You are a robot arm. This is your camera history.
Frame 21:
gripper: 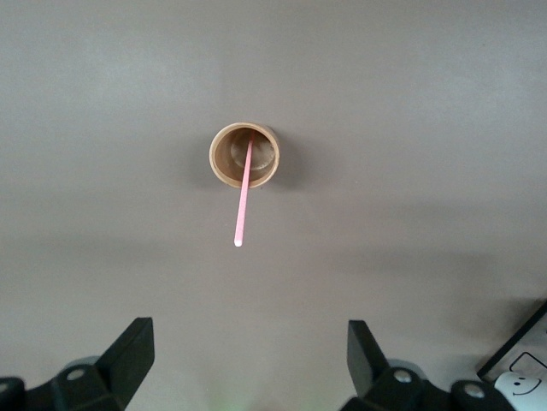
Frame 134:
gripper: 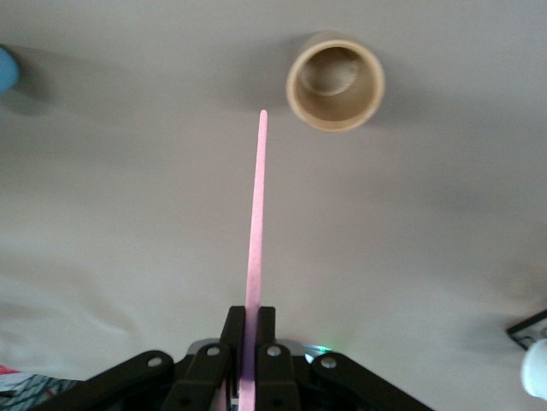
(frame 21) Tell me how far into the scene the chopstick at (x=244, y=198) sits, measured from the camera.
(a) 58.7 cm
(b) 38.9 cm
b

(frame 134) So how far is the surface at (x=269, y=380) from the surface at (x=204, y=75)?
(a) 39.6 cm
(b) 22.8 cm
a

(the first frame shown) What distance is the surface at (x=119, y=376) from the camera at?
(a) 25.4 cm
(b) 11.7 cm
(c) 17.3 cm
b

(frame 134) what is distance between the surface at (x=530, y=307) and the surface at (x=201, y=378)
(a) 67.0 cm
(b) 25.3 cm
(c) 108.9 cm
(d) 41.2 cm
a

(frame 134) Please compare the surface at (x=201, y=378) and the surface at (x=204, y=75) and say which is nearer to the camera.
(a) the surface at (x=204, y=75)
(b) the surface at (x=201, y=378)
b

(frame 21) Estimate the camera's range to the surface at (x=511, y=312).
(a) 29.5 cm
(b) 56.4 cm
b

